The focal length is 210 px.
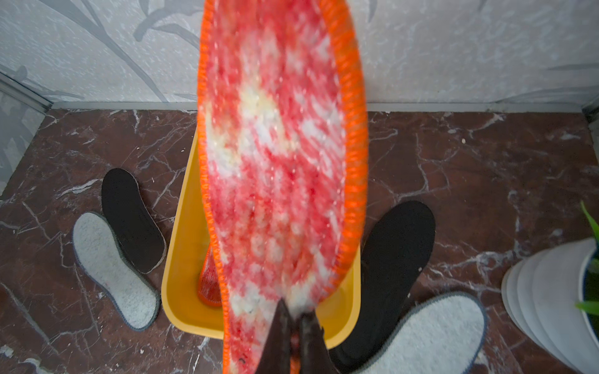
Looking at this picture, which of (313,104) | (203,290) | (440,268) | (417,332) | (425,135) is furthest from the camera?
(425,135)

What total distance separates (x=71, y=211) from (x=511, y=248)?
0.76 m

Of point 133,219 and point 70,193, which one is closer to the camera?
point 133,219

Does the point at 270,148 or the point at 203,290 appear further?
the point at 203,290

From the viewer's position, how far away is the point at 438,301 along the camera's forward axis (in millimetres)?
265

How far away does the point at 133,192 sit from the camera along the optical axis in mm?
409

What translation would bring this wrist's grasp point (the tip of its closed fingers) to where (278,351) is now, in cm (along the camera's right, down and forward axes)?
(-0.5, -0.3, -2.9)

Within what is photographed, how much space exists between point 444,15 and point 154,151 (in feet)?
1.74

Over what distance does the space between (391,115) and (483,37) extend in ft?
0.46

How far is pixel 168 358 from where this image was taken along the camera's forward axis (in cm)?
31.1

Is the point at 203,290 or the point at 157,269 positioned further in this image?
the point at 157,269

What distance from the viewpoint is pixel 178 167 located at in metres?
0.42

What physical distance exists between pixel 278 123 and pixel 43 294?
583 millimetres

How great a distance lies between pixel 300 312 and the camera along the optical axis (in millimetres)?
82

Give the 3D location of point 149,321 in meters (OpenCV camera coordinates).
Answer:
(-0.222, 0.194, 0.328)

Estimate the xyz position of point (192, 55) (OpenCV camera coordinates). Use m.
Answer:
(-0.180, -0.225, 0.382)

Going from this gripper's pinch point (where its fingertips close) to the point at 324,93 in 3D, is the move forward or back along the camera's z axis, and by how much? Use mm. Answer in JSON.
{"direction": "back", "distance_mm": 33}

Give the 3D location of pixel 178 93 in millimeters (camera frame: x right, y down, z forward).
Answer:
(-257, -201, 478)

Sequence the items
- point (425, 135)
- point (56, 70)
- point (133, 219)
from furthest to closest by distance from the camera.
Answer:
point (56, 70) → point (133, 219) → point (425, 135)

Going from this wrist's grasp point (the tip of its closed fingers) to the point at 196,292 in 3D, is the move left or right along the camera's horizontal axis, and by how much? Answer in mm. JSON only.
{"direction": "left", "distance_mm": 142}

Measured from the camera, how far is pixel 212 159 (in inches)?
3.59

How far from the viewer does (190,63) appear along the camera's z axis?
0.40 metres

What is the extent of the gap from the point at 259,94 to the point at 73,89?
72.8 centimetres

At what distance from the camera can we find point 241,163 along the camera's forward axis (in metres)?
0.09

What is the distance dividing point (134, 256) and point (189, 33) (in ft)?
1.19

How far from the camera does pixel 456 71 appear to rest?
1.088 feet

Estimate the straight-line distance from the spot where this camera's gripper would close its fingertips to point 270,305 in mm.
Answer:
10
